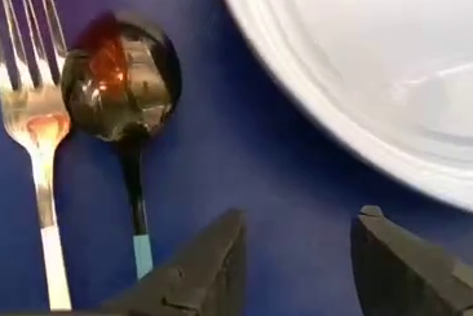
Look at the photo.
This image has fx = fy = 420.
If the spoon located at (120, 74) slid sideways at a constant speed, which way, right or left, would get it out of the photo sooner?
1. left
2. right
1
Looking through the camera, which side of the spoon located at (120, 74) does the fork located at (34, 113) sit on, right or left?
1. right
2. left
2
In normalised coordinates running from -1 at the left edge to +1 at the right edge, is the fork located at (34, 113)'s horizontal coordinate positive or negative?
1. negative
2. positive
1
